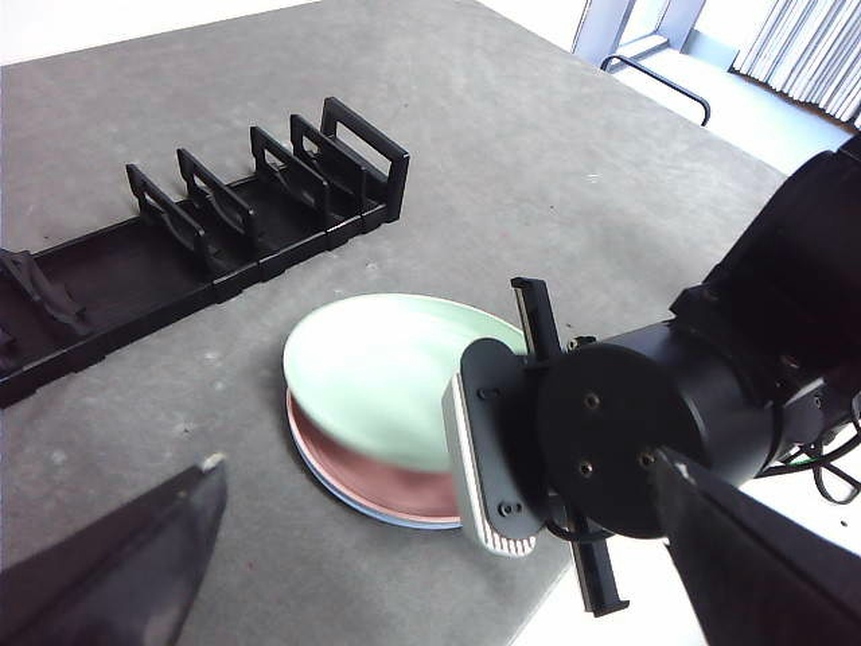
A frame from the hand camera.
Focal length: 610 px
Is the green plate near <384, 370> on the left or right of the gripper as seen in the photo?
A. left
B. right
A
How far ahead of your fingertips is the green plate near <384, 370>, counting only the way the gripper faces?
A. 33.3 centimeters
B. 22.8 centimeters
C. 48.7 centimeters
A
